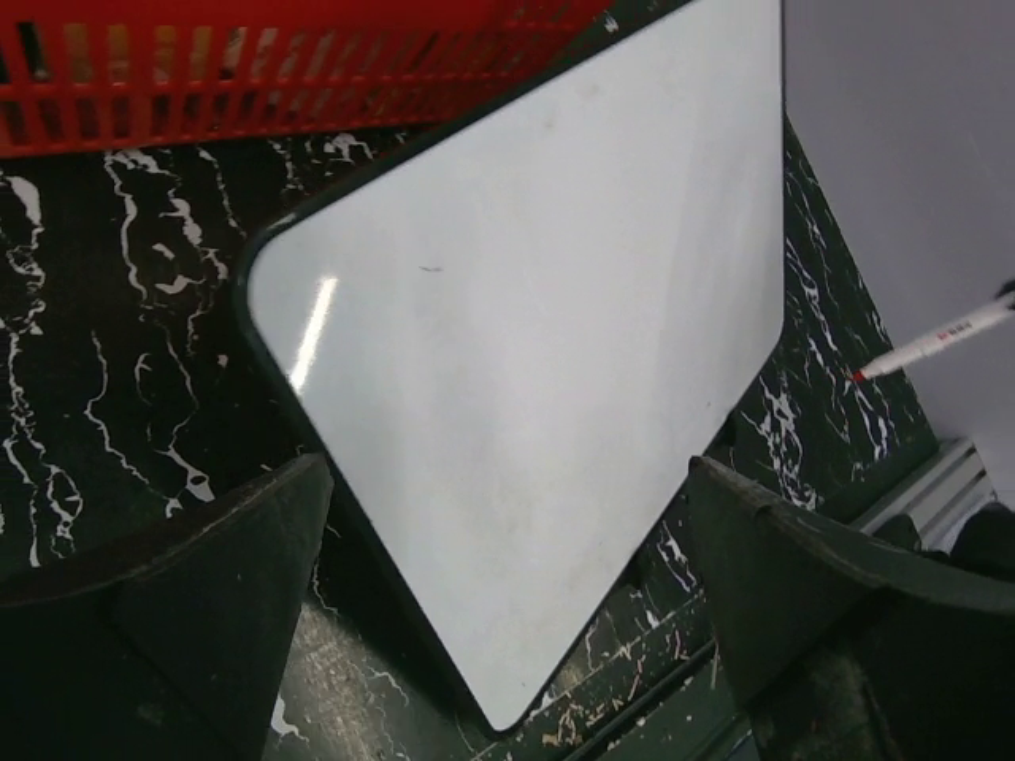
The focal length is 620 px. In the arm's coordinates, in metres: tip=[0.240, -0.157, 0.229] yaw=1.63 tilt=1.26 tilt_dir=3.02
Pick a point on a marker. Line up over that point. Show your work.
Marker: at (922, 344)
Going straight down, the gripper lands at: (375, 513)
Error right in the picture ~ 0.255 m
Error up in the picture ~ 0.097 m
Picture right, in the arm's axes = (cos(yaw), sin(yaw)) = (cos(1.63), sin(1.63)) = (-0.059, 0.998)
Picture up, in the arm's axes = (-sin(yaw), cos(yaw)) = (-0.998, -0.059)
Move = error right * picture right + error up * picture up = 0.255 * (-0.059, 0.998) + 0.097 * (-0.998, -0.059) = (-0.112, 0.249) m
New position = tip + move = (0.240, -0.157) + (-0.112, 0.249) = (0.128, 0.092) m
Length of the move = sqrt((-0.112)**2 + 0.249**2) = 0.273 m
Lined up before the move (within 0.02 m)? 0.273 >= 0.02, so no
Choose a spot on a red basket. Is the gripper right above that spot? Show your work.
Red basket: at (97, 72)
Going straight down, the gripper lands at: (375, 513)
Error right in the picture ~ -0.126 m
Error up in the picture ~ 0.182 m
Picture right, in the arm's axes = (cos(yaw), sin(yaw)) = (cos(1.63), sin(1.63)) = (-0.059, 0.998)
Picture up, in the arm's axes = (-sin(yaw), cos(yaw)) = (-0.998, -0.059)
Move = error right * picture right + error up * picture up = -0.126 * (-0.059, 0.998) + 0.182 * (-0.998, -0.059) = (-0.174, -0.136) m
New position = tip + move = (0.240, -0.157) + (-0.174, -0.136) = (0.066, -0.293) m
Length of the move = sqrt((-0.174)**2 + (-0.136)**2) = 0.221 m
Lined up (within 0.02 m)? 0.221 >= 0.02, so no
